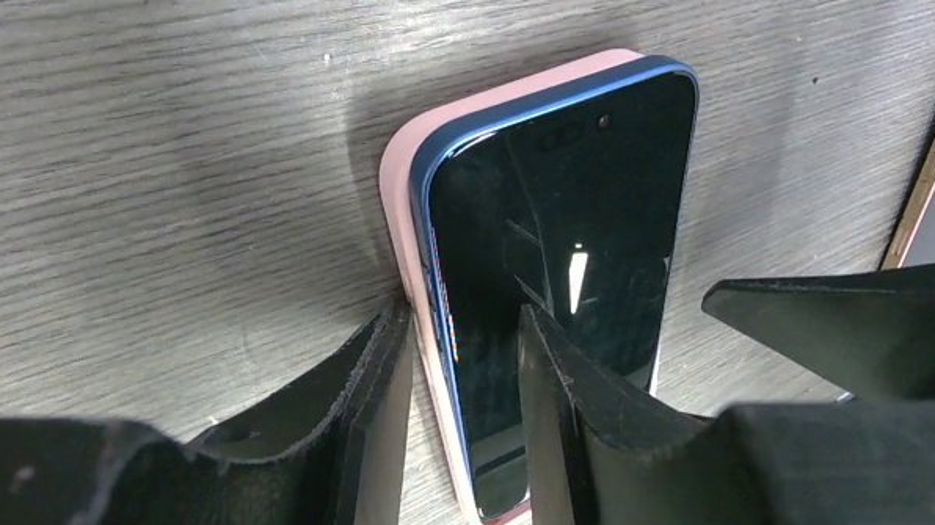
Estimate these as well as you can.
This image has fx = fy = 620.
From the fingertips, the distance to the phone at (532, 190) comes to 3.8 centimetres.
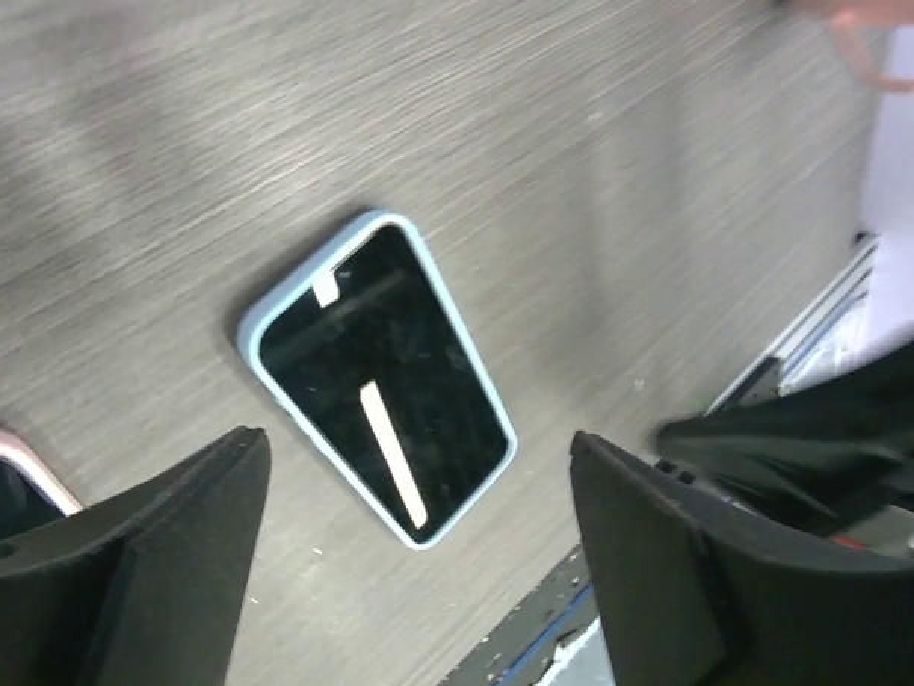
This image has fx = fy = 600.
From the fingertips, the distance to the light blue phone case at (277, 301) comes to 8.4 centimetres.
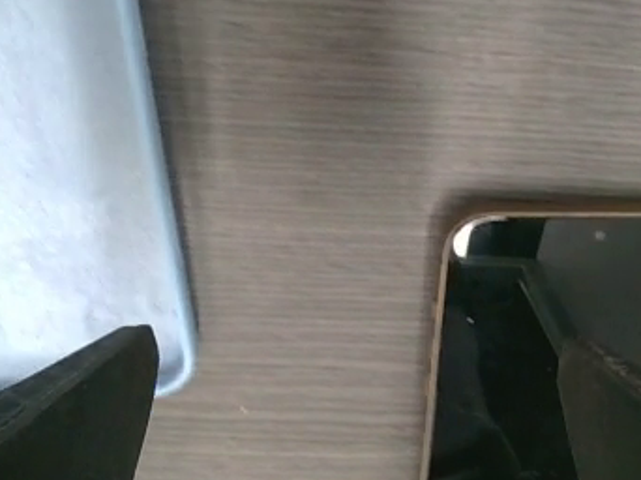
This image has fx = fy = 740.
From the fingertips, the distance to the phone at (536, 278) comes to 8.7 centimetres.
